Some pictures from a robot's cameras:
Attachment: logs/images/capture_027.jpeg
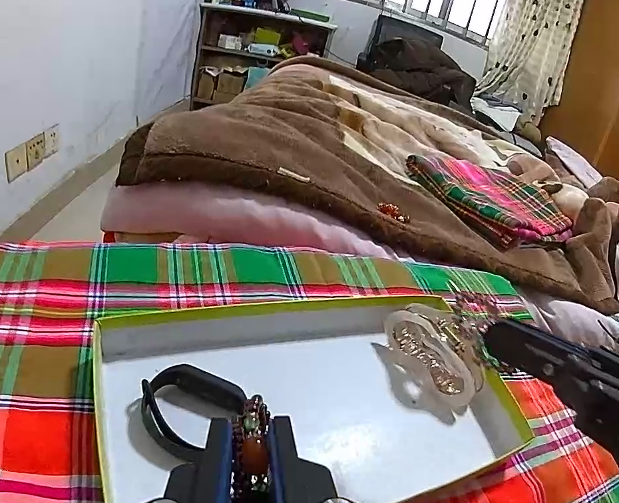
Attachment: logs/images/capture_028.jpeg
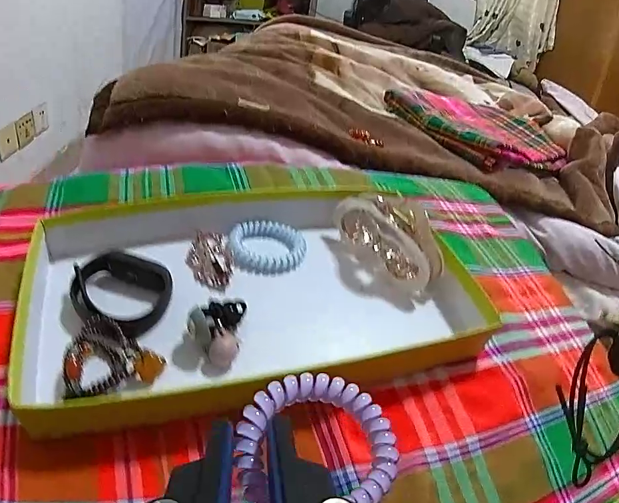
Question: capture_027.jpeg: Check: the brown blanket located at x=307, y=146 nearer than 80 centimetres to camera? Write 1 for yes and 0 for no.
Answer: 1

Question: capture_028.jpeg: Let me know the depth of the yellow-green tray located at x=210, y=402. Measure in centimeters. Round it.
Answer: 18

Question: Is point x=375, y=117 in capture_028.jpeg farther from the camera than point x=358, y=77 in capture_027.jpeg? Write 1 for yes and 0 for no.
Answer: 0

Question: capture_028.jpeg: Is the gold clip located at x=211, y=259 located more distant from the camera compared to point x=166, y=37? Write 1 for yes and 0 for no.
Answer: 0

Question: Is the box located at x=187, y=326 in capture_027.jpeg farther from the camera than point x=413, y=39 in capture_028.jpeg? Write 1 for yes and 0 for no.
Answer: 0

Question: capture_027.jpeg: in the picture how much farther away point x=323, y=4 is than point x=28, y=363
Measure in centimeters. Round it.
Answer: 205

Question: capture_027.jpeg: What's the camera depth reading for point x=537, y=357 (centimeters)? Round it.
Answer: 16

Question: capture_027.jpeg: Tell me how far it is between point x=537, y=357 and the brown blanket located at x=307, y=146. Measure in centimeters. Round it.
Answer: 49

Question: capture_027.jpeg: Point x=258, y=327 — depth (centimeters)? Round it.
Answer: 29

